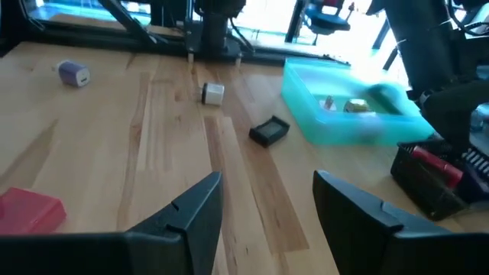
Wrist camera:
Q1. Is the red block @ <33, 214> at a distance of less than 40 centimetres from the tips of the gripper fingers?
A1. yep

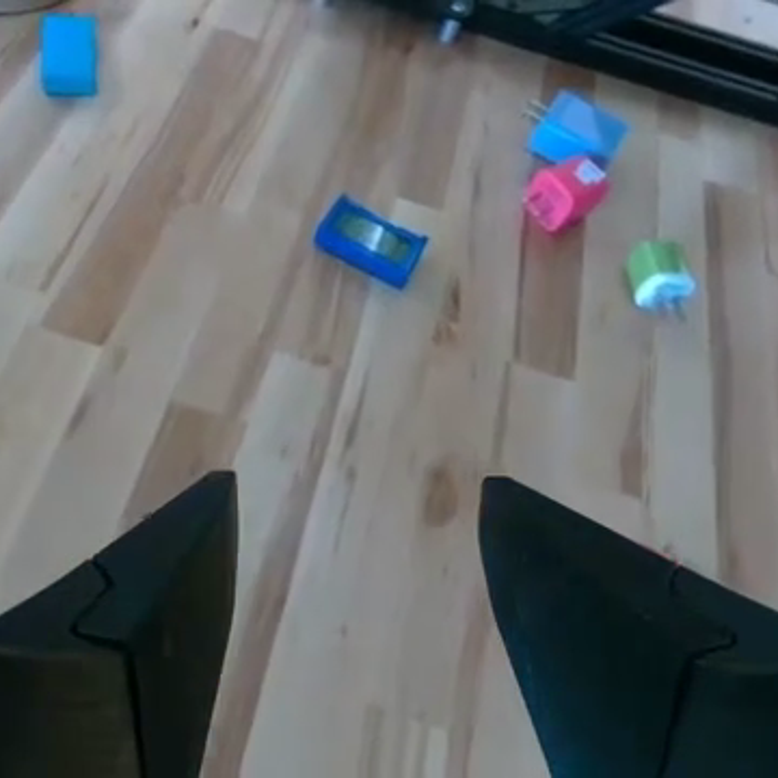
Q2. Is the pink charger @ <565, 191> at a distance of less than 70 centimetres from the tips of the gripper fingers?
A2. yep

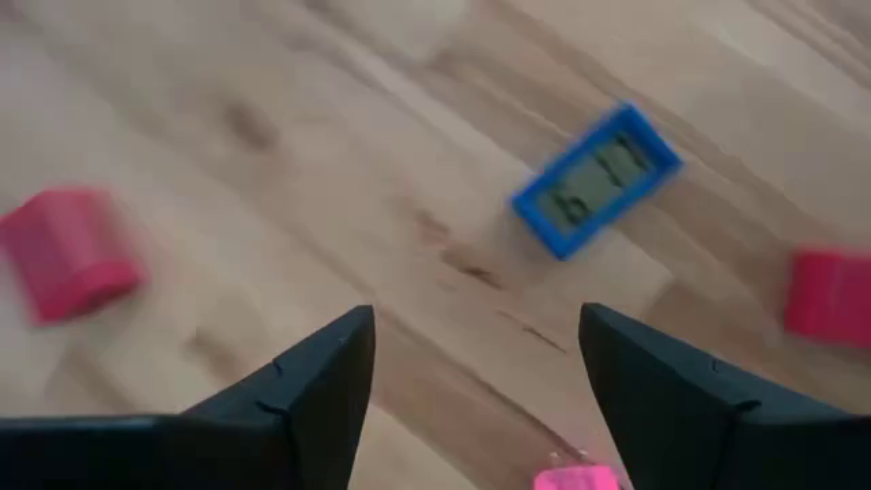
Q3. Is the red block @ <74, 264> at a distance of less than 40 centimetres from the tips of the gripper fingers?
A3. yep

